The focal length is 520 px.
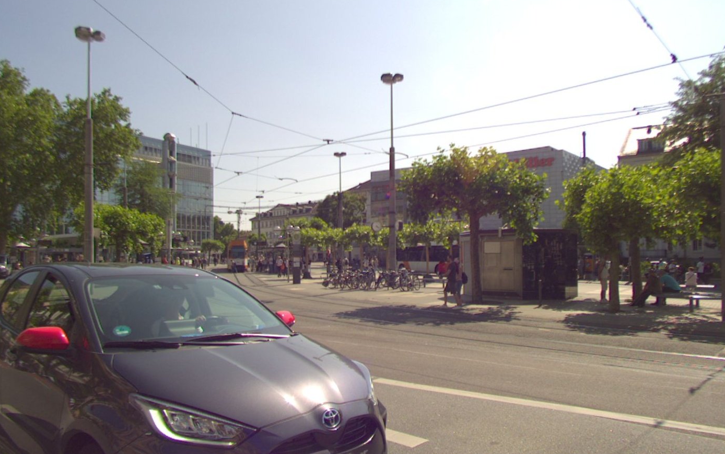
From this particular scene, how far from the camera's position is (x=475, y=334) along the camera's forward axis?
42.5ft

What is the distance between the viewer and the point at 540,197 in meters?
18.3

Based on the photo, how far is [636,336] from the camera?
1299cm

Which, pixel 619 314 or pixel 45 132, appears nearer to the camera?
pixel 619 314

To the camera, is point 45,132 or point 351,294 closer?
point 351,294

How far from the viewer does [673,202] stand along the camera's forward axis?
15794 mm

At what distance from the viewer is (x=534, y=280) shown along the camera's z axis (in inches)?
806

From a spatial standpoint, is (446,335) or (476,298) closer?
(446,335)

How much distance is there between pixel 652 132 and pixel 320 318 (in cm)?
3056

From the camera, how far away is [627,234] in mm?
16432

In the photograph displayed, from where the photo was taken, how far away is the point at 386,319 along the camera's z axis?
16.6m

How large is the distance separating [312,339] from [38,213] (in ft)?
160

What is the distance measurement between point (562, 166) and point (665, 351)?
202 ft

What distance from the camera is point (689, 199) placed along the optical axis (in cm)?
1501

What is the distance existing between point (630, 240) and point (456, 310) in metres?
7.34

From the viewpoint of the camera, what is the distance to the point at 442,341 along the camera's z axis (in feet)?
39.6

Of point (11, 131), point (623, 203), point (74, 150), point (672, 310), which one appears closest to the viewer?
point (623, 203)

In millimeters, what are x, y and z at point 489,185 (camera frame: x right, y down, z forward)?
(4389, -1357, 18077)

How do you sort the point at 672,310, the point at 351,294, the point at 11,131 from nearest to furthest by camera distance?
the point at 672,310
the point at 351,294
the point at 11,131

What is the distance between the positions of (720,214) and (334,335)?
11.8m

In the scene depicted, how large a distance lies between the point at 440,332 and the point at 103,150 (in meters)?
41.9

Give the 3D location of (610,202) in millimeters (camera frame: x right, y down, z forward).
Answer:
(7366, -692, 15601)

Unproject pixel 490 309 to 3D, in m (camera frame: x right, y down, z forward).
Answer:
(4.72, 2.96, 19.21)
